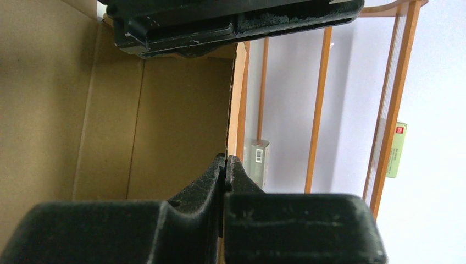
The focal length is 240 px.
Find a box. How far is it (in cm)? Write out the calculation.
Location: (258, 165)
Endpoints: (249, 163), (268, 164)
Apparent size = √((268 - 249)² + (164 - 163)²) = 19 px
True size ≈ 4.4 cm
Depth = focal length · true size / apparent size = 240 · 4.4 / 19 = 55.6 cm
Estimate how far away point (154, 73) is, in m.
0.183
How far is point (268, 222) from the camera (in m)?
0.031
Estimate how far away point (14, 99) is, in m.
0.114
